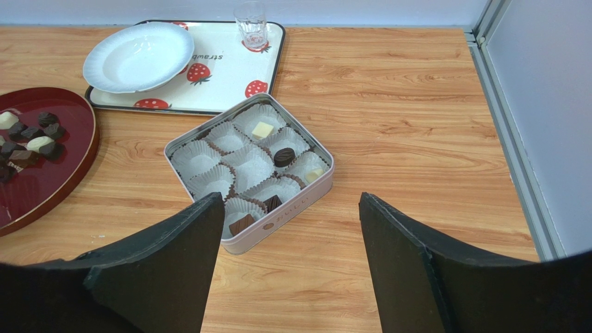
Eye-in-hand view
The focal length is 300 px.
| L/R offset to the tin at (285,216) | Left by 0.8 centimetres |
